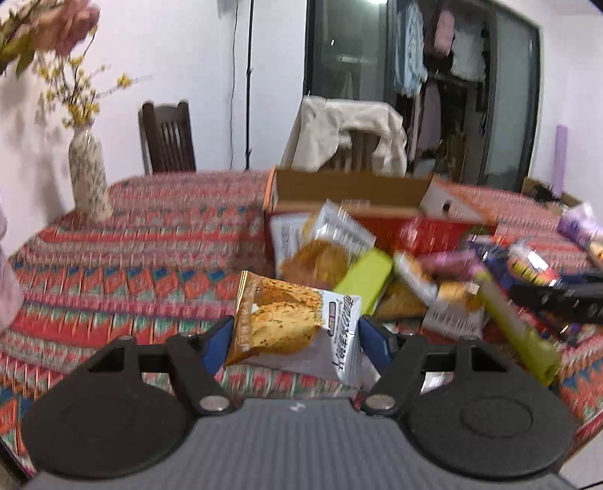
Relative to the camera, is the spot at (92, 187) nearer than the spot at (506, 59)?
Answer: yes
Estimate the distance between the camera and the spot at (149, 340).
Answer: roughly 22.2 centimeters
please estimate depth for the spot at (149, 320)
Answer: roughly 24.4 centimeters
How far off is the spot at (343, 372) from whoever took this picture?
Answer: roughly 12.2 centimeters
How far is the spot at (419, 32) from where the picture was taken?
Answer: roughly 203.6 centimeters
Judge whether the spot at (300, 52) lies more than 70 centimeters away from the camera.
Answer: yes
